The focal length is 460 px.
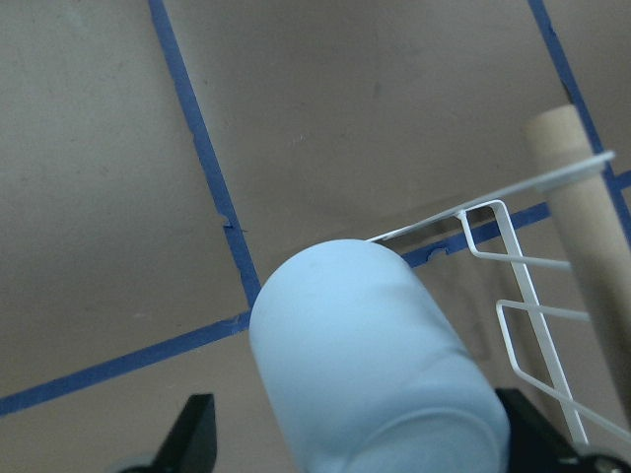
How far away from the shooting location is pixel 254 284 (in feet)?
0.890

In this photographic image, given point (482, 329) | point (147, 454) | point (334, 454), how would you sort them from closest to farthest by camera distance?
point (334, 454) < point (147, 454) < point (482, 329)

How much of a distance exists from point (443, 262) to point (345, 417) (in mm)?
183

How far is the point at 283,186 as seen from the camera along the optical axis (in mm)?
279

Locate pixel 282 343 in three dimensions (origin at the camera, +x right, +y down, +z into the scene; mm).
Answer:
(-11, 35, 150)

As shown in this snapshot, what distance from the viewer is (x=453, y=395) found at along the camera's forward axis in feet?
0.377

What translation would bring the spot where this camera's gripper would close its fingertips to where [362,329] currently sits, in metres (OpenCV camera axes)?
(0.001, -0.031, -0.027)

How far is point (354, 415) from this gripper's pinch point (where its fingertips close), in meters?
0.048

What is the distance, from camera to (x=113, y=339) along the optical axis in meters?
0.261

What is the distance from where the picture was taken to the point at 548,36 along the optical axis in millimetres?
305

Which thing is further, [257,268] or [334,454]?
[257,268]

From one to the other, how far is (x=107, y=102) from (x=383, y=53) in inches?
6.82

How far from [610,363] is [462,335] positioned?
0.167 m

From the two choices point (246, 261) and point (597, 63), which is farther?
point (597, 63)

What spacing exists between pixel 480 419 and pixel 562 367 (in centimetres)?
19.8

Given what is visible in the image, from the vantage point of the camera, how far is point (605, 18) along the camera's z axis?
12.21 inches

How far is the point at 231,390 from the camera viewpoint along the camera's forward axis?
0.264 m

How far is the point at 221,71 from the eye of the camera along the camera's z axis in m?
0.284

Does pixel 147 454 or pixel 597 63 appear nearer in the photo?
pixel 147 454

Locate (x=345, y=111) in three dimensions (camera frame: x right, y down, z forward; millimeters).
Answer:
(18, -78, 288)

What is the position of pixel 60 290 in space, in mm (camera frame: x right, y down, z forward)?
(-147, 31, 262)

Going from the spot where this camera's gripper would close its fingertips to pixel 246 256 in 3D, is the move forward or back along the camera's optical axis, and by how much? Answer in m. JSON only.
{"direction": "forward", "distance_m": 0.113}

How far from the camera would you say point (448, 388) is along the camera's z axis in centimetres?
11.5

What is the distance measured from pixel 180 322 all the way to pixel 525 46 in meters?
0.282

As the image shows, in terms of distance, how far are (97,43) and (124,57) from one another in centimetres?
1.9

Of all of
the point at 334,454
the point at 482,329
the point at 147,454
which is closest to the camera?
the point at 334,454

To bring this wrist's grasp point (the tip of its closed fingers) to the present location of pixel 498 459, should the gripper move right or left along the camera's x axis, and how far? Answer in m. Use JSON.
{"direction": "right", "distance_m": 0.037}
